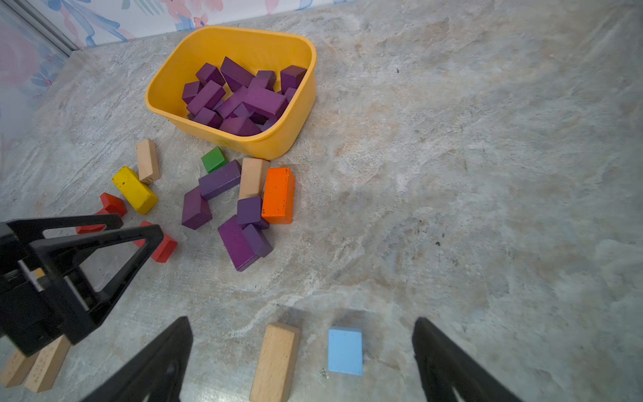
Of the small purple bar at [197, 214] and the blue block at [345, 338], the object with the larger distance to the gripper's fingertips is the small purple bar.
Camera depth of the blue block at [345, 338] relative to the green block at [213, 159]: closer.
to get centred horizontally in the frame, the green block at [213, 159] needs to go right.
Toward the blue block at [345, 338], the green block at [213, 159] must move in the image in this vertical direction: down.
Sliding the orange block at [280, 179] over to the blue block at [345, 338] would move it in the image in this vertical direction: down.
The correct sideways move for the gripper to avoid the orange block at [280, 179] is to the right.
